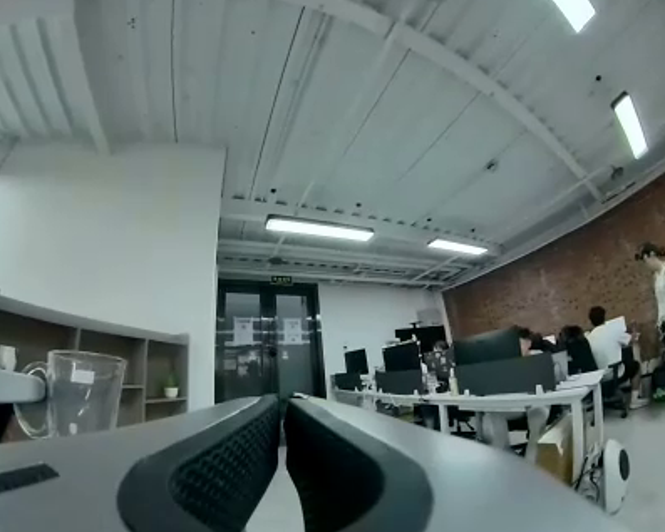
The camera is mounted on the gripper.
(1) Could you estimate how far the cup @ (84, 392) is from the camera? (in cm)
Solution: It's roughly 14.4 cm from the lens.
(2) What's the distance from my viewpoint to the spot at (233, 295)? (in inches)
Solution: 161.6 in, roughly.
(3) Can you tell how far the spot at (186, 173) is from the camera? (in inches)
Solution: Close to 65.3 in.
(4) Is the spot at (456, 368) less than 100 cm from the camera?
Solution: No
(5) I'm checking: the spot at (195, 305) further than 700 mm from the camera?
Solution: Yes
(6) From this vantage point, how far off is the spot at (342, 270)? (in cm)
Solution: The depth is 467.8 cm.
